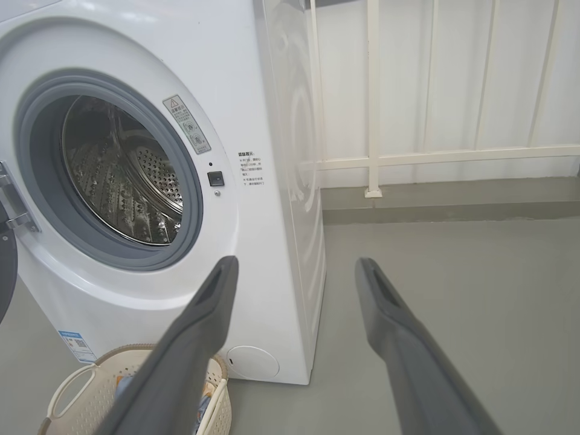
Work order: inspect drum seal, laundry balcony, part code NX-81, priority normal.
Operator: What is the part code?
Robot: The part code is NX-81.
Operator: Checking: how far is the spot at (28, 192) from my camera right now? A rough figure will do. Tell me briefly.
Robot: 19 inches from the camera.
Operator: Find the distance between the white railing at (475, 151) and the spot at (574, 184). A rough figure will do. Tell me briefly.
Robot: 16 inches
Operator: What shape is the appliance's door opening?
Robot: The door opening is round.
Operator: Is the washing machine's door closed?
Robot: No, the door is open.
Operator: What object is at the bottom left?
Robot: It is a light-coloured basket with handles.
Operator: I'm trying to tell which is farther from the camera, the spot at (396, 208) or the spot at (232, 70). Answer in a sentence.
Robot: The more distant is the spot at (396, 208).
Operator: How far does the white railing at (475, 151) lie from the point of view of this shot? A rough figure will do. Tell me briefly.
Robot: Roughly 44 inches.
